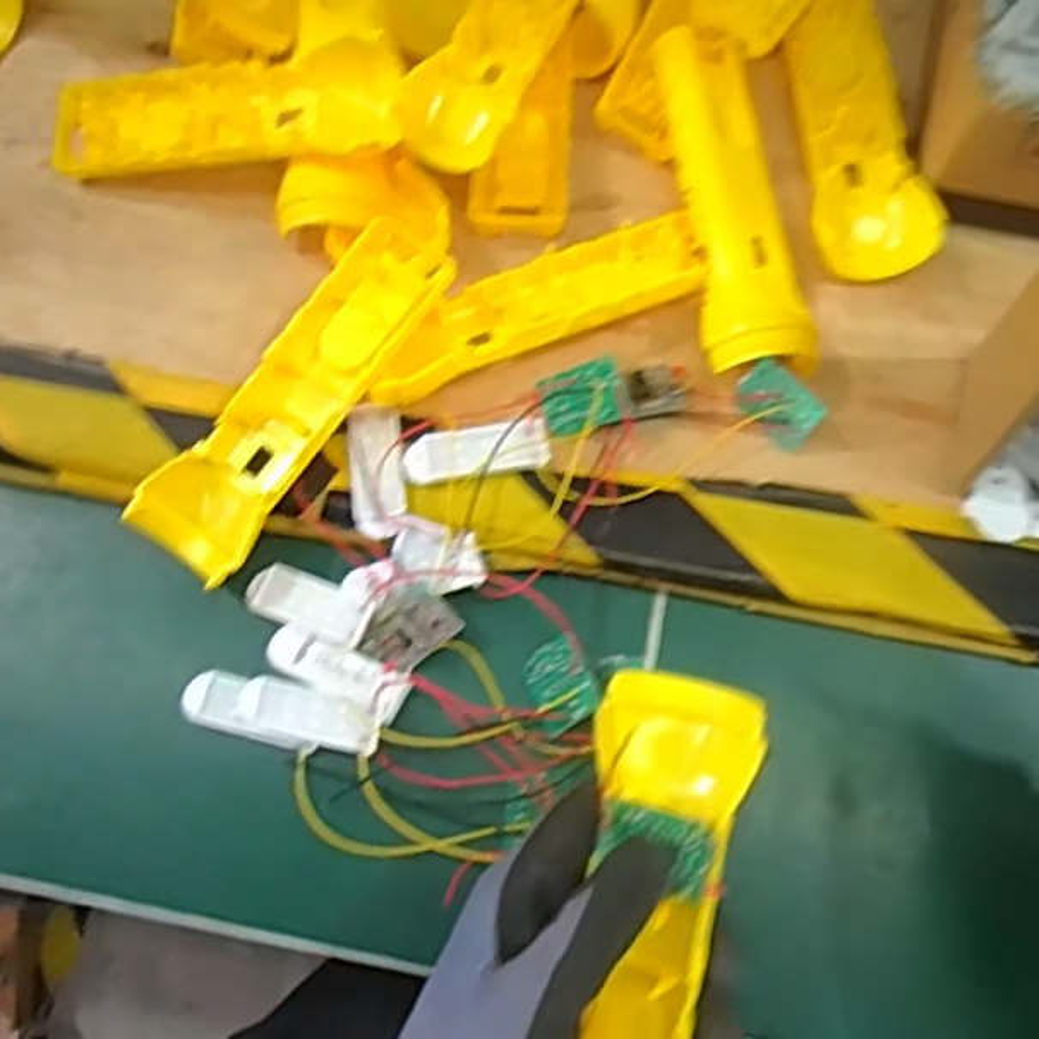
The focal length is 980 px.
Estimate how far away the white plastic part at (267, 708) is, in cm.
38.0
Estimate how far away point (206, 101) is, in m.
0.420
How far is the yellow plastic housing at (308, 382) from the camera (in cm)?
40.9
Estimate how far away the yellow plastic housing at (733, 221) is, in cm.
42.1
